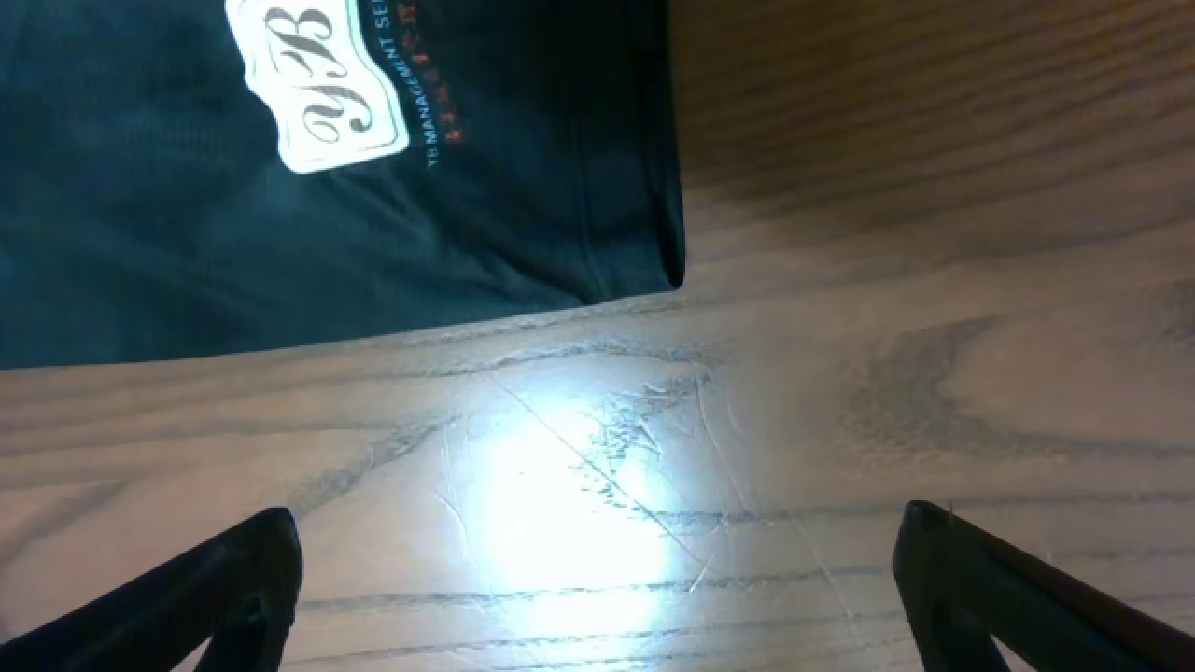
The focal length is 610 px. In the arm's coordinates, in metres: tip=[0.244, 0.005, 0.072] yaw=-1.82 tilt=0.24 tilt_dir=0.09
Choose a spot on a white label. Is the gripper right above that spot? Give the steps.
White label: pixel (322, 84)
Spot straight below the gripper: (616, 392)
Error right in the picture ≈ -0.082 m
Error up in the picture ≈ 0.086 m
Picture right, in the arm's axes = (cos(yaw), sin(yaw)) = (cos(-1.82), sin(-1.82)) = (-0.247, -0.969)
Picture up, in the arm's axes = (-sin(yaw), cos(yaw)) = (0.969, -0.247)
Move = error right * picture right + error up * picture up = -0.082 * (-0.247, -0.969) + 0.086 * (0.969, -0.247) = (0.104, 0.058) m
Target = tip + move = (0.244, 0.005) + (0.104, 0.058) = (0.348, 0.063) m
Length of the move = sqrt(0.104^2 + 0.058^2) = 0.119 m
Lined up (within 0.02 m)? 0.119 >= 0.02, so no
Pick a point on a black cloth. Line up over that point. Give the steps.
Black cloth: pixel (189, 252)
Spot straight below the gripper: (616, 392)
Error right in the picture ≈ -0.129 m
Error up in the picture ≈ 0.040 m
Picture right, in the arm's axes = (cos(yaw), sin(yaw)) = (cos(-1.82), sin(-1.82)) = (-0.247, -0.969)
Picture up, in the arm's axes = (-sin(yaw), cos(yaw)) = (0.969, -0.247)
Move = error right * picture right + error up * picture up = -0.129 * (-0.247, -0.969) + 0.040 * (0.969, -0.247) = (0.071, 0.115) m
Target = tip + move = (0.244, 0.005) + (0.071, 0.115) = (0.315, 0.120) m
Length of the move = sqrt(0.071^2 + 0.115^2) = 0.135 m
Lined up to begin with (within 0.02 m)? 0.135 >= 0.02, so no
